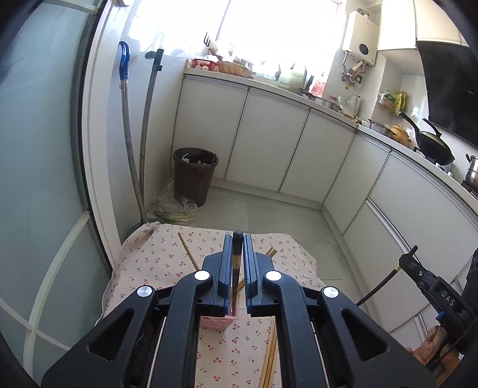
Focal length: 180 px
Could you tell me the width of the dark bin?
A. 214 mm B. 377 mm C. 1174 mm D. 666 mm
A. 214 mm

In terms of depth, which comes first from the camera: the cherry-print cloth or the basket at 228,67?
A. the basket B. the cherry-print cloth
B. the cherry-print cloth

